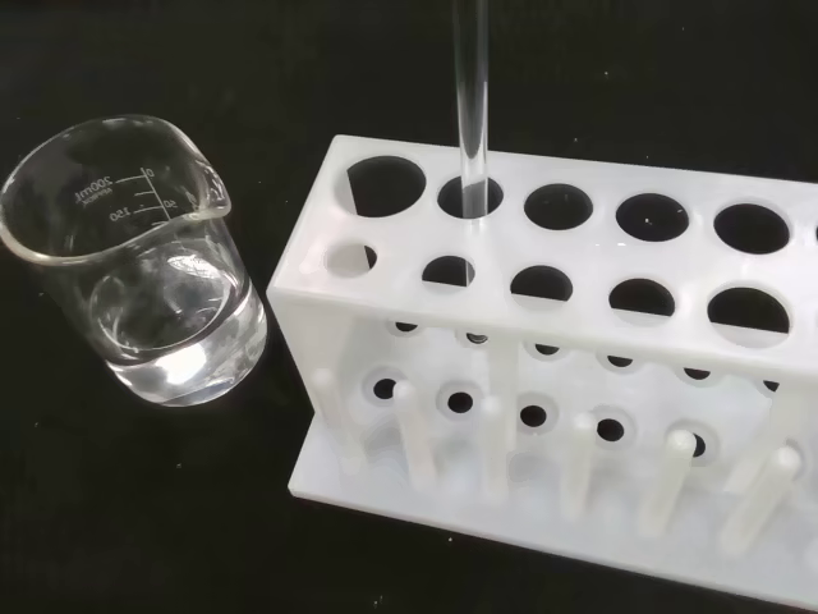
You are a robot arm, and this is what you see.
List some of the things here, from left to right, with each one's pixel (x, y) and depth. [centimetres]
clear glass beaker: [120, 220]; 30.9 cm
clear glass rod: [463, 42]; 19.0 cm
white test tube rack: [614, 365]; 30.3 cm

